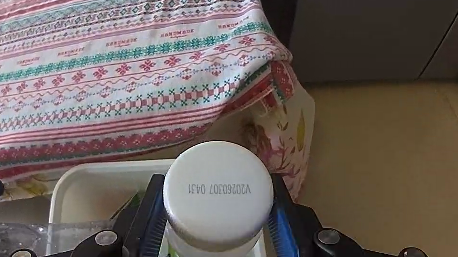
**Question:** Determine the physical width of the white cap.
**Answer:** 0.039 metres

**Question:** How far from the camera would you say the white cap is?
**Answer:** 0.100 metres

